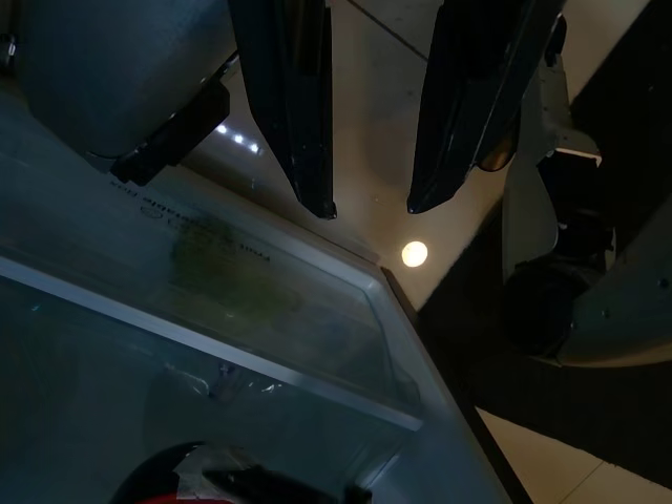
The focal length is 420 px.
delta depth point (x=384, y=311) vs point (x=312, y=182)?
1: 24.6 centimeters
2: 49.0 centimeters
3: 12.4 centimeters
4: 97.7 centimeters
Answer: 2
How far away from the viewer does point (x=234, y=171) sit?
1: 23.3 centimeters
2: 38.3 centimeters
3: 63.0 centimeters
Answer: 3
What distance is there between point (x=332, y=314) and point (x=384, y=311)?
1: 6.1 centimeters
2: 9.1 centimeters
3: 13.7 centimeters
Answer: 2
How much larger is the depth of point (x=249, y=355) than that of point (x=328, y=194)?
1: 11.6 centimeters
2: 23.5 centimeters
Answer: 2
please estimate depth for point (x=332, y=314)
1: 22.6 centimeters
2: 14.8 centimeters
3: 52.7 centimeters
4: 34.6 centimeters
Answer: 3
